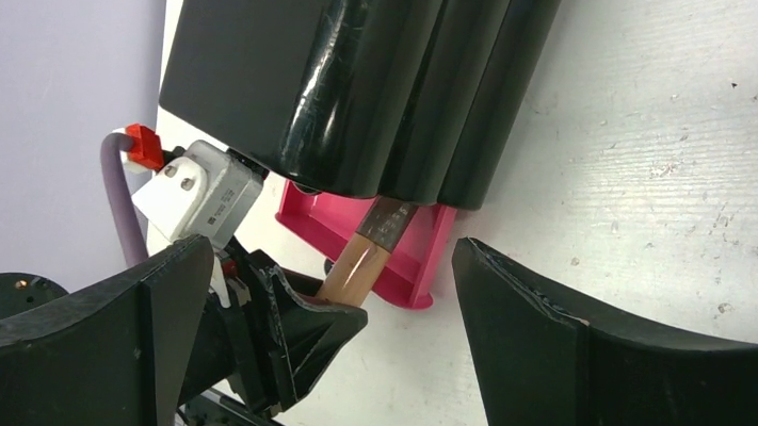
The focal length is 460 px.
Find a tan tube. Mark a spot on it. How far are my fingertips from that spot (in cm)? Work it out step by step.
Where the fingertips would meet: at (330, 244), depth ≈ 14.9 cm
Tan tube: at (364, 258), depth ≈ 31.5 cm
Ahead = object depth - fingertip depth = 31.5 - 14.9 = 16.6 cm
Right of the fingertips ≈ 2.0 cm
Down from the fingertips ≈ 3.0 cm
Straight-line distance = √(ahead² + right² + down²) = √(16.6² + 2.0² + 3.0²) = 17.0 cm
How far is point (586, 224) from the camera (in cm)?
29.6
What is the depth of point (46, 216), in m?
0.642
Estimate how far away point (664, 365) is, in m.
0.054
